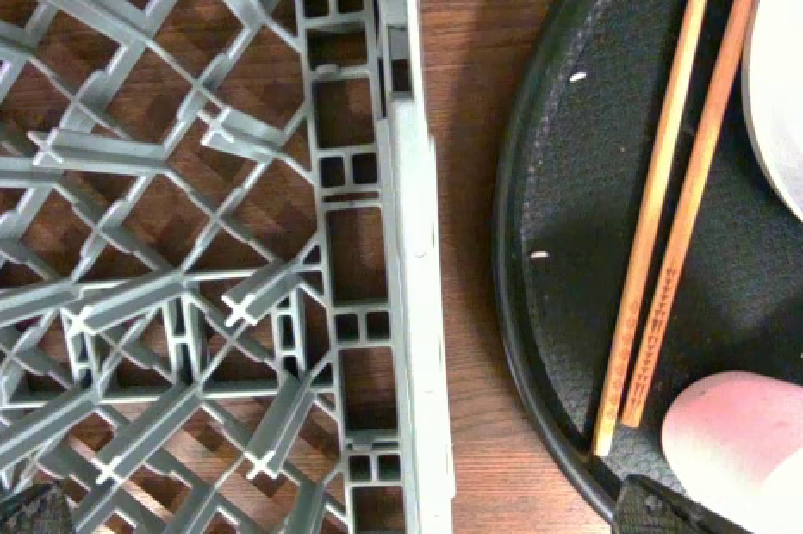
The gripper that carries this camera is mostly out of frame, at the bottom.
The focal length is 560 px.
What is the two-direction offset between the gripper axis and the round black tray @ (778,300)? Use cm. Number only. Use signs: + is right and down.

[18.7, 2.9]

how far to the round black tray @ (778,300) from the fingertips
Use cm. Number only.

23.9

